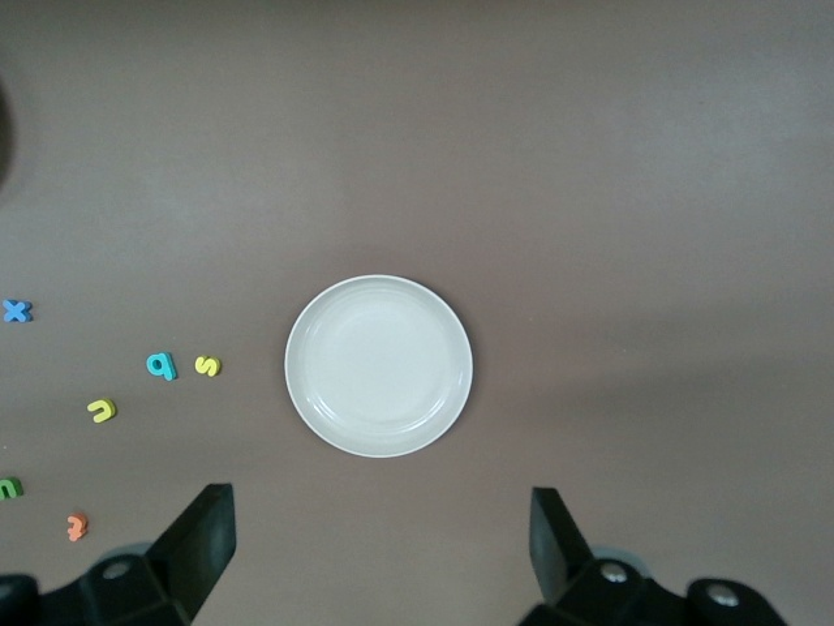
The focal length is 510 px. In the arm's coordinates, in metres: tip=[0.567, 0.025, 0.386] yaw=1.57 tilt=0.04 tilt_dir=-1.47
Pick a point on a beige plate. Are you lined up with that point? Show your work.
Beige plate: at (379, 367)
Where the gripper would land: (420, 327)
Offset right in the picture ≈ -0.045 m
Offset up in the picture ≈ -0.044 m
Picture right, in the arm's axes = (cos(yaw), sin(yaw)) = (cos(1.57), sin(1.57)) = (0.001, 1.000)
Picture up, in the arm's axes = (-sin(yaw), cos(yaw)) = (-1.000, 0.001)
Move = offset right × picture right + offset up × picture up = -0.045 × (0.001, 1.000) + (-0.044) × (-1.000, 0.001) = (0.044, -0.045) m
New position = tip + move = (0.567, 0.025) + (0.044, -0.045) = (0.611, -0.020) m
Length of the move = √(0.044² + (-0.045)²) = 0.063 m
Lined up (within 0.02 m)? 0.063 ≥ 0.02, so no
